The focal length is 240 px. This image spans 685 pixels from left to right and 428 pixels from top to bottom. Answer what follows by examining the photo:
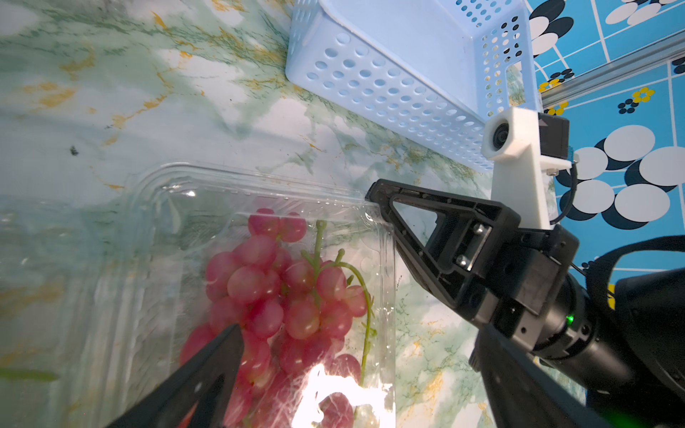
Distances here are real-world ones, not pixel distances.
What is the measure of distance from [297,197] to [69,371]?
0.469 ft

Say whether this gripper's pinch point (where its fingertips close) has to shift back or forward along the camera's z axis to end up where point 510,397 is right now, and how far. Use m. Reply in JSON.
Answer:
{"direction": "back", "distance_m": 0.021}

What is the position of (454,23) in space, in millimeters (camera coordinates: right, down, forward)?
(160, -266, 383)

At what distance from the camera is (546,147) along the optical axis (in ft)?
0.54

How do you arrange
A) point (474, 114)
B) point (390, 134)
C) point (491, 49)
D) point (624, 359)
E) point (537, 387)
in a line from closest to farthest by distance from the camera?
point (537, 387), point (624, 359), point (474, 114), point (390, 134), point (491, 49)

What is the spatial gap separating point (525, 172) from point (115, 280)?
0.26m

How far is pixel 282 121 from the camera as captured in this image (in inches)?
7.68

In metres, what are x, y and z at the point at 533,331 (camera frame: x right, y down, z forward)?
(0.089, 0.061, 0.119)

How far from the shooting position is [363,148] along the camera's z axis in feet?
0.79

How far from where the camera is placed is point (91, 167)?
0.13 m

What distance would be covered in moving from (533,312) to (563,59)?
711 millimetres

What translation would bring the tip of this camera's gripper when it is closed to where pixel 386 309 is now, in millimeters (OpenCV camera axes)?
(31, 46, 134)

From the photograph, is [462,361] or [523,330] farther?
[462,361]

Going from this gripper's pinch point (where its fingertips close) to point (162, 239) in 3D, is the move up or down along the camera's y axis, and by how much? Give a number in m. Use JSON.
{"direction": "up", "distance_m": 0.029}

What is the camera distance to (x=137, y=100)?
0.14 m

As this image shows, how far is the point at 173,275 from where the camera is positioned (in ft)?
0.46

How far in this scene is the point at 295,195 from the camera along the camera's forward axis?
0.631 ft

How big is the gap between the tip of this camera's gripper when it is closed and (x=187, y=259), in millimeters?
114

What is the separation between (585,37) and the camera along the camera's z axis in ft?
1.67

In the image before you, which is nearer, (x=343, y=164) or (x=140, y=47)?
(x=140, y=47)

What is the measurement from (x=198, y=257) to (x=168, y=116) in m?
0.09

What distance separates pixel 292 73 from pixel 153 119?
98 millimetres

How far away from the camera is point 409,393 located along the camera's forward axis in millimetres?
231

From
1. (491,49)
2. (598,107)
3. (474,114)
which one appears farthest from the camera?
(598,107)

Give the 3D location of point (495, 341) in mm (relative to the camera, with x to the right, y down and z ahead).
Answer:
(47, 44, 80)

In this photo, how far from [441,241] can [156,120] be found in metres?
0.19

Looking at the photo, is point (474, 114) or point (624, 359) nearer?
point (624, 359)
